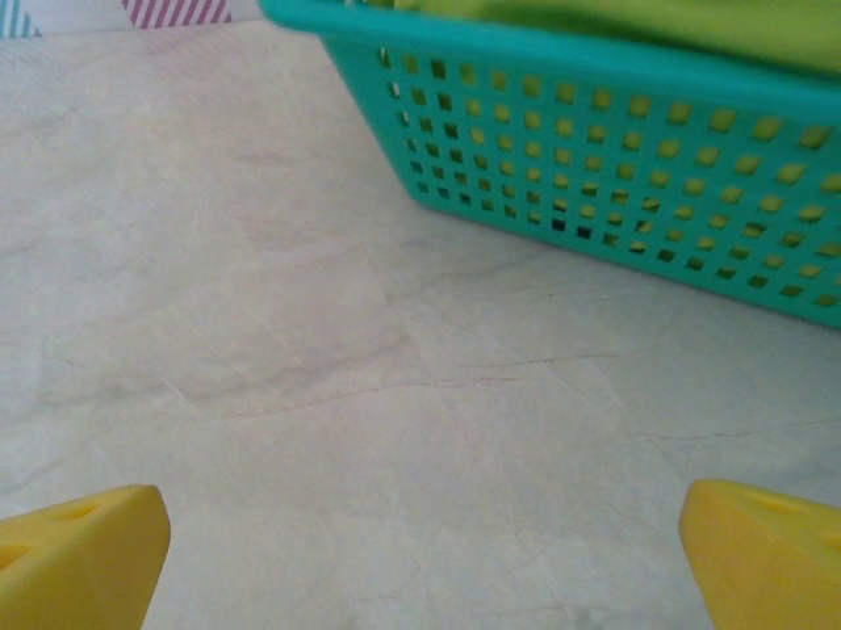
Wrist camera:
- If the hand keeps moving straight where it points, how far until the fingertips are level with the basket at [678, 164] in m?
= 0.088
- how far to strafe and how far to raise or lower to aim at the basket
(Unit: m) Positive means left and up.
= [-0.076, 0.046]
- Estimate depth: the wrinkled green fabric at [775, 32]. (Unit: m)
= 0.111
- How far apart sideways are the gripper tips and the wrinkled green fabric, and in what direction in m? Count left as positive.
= -0.076
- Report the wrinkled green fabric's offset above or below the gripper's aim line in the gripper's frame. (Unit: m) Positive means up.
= 0.079
